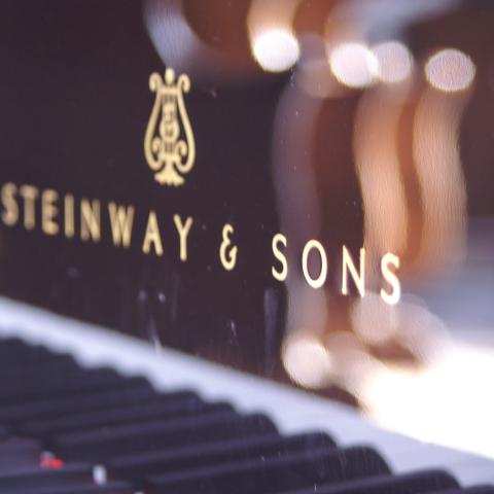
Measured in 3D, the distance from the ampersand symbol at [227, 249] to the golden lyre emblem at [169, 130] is 70 mm.
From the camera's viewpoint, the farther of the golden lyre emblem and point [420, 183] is the golden lyre emblem.
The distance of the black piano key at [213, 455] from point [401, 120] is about 143 mm.
